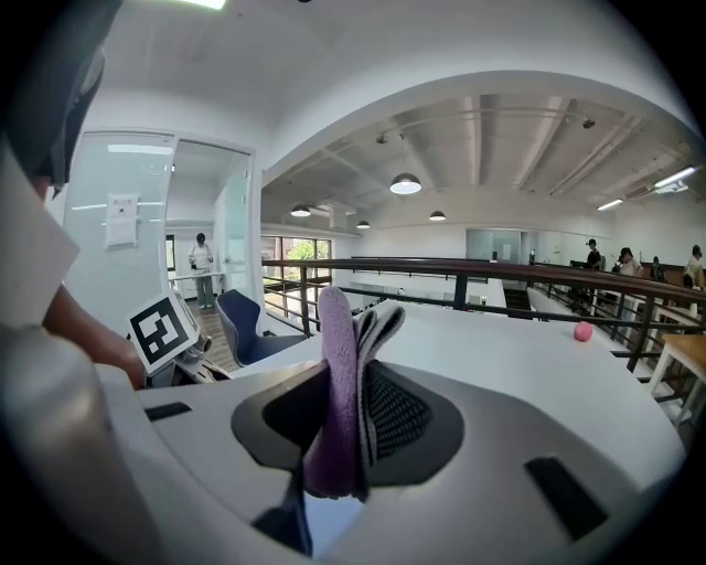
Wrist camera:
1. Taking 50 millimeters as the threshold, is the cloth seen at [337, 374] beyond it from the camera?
yes
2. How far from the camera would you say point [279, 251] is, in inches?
236 inches
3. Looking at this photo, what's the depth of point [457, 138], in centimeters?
279 centimeters
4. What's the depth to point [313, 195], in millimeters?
5417 millimeters
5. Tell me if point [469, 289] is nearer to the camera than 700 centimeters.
yes
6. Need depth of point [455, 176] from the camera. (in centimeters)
440 centimeters
